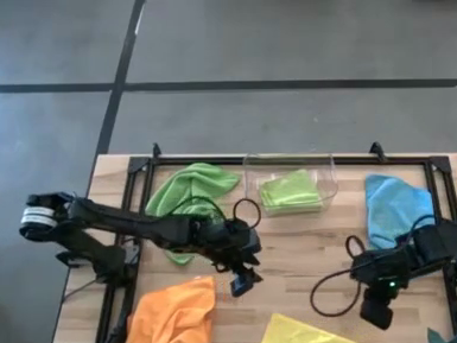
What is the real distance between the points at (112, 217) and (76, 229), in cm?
6.6
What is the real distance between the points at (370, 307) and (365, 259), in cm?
10.9
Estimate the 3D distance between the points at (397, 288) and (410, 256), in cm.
10.9
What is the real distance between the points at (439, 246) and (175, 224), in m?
0.499
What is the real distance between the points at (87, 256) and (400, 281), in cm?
67.3
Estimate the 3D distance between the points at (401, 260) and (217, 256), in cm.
38.5
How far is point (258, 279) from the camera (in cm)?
91.2
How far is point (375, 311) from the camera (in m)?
0.740
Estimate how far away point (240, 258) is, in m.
0.847
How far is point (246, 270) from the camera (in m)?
0.853
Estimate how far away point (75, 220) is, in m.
0.664
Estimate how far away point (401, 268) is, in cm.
69.6
